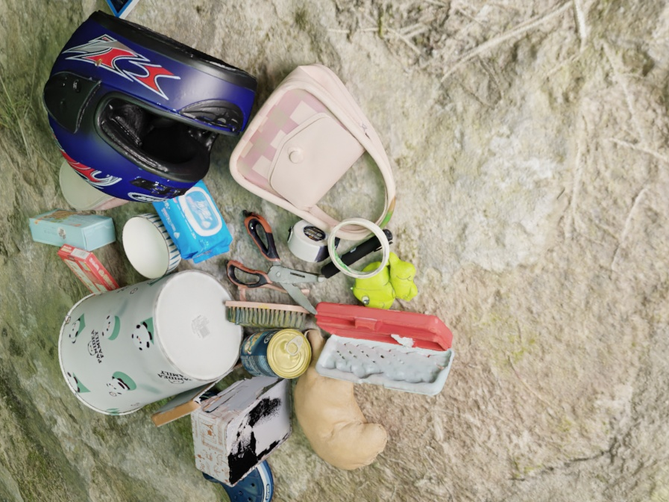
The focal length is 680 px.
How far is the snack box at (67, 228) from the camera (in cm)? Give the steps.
Edge pixels: (28, 224), (116, 235)
Actual span parallel to the image plane ≈ 17.2 cm
Span in pixels = √((116 − 28)² + (235 − 224)²) = 89 px
Depth = focal length × actual span ÷ span in pixels = 680 × 17.2 ÷ 89 = 131.4 cm
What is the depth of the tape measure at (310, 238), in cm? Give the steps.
Edge pixels: (306, 221), (306, 261)
Actual span parallel to the image plane ≈ 5.9 cm
Span in pixels = 261 − 221 = 40 px
Depth = focal length × actual span ÷ span in pixels = 680 × 5.9 ÷ 40 = 100.3 cm
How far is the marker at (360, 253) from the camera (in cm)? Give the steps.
Edge pixels: (320, 274), (392, 233)
Actual span parallel to the image plane ≈ 11.8 cm
Span in pixels = √((392 − 320)² + (274 − 233)²) = 83 px
Depth = focal length × actual span ÷ span in pixels = 680 × 11.8 ÷ 83 = 96.7 cm
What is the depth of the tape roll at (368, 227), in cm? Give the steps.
Edge pixels: (327, 248), (389, 248)
Actual span parallel to the image plane ≈ 8.5 cm
Span in pixels = 389 − 327 = 62 px
Depth = focal length × actual span ÷ span in pixels = 680 × 8.5 ÷ 62 = 93.2 cm
